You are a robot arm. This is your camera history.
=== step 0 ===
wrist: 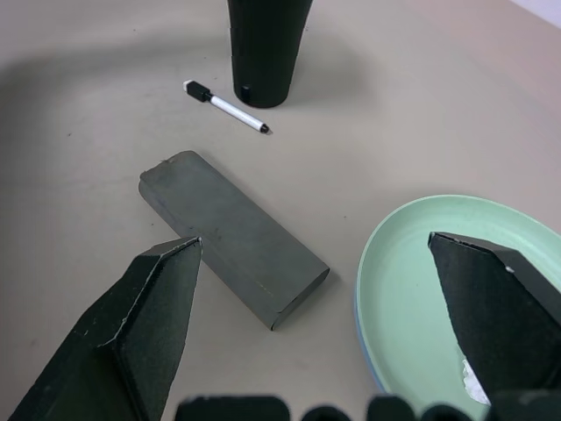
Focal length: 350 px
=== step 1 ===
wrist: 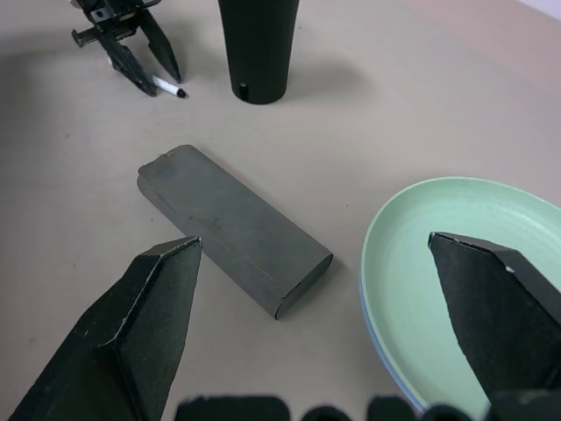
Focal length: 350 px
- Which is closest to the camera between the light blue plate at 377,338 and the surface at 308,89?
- the light blue plate at 377,338
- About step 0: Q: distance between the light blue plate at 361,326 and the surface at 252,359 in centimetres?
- Around 6.6 centimeters.
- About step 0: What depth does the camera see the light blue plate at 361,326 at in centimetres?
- Somewhere near 19.8 centimeters.
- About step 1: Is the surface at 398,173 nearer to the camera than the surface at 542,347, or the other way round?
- The surface at 542,347, I think.
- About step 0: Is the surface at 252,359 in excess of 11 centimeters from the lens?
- yes
